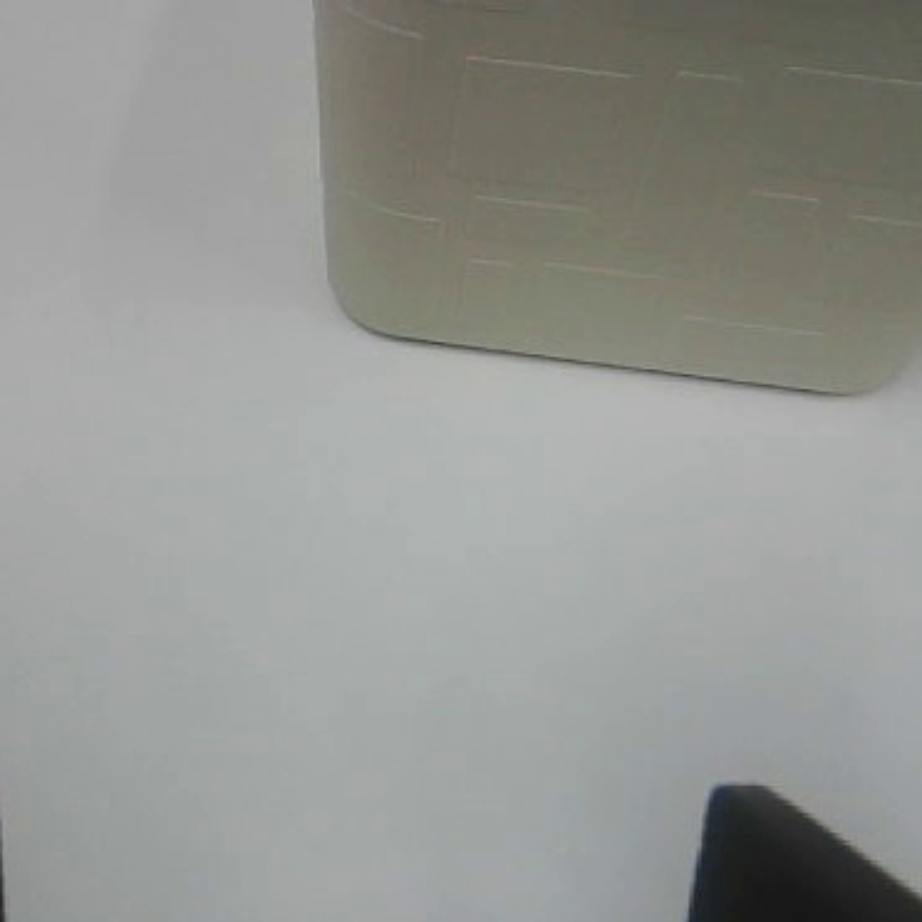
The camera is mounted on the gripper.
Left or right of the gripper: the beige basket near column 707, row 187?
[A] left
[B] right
[B]
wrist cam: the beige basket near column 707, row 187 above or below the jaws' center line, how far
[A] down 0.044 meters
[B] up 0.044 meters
[B]
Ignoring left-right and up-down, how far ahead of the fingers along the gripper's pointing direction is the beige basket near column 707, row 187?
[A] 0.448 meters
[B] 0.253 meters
[B]
